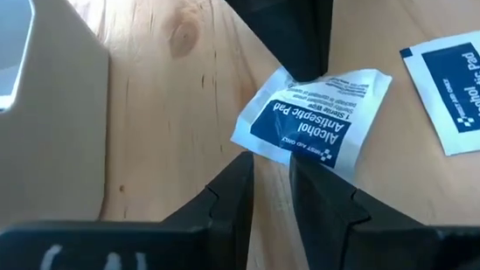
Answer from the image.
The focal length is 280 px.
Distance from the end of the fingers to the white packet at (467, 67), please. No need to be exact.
9 centimeters.
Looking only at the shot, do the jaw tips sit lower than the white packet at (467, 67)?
Yes.
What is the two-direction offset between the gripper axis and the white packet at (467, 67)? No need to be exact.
Right 8 centimeters; up 4 centimeters.
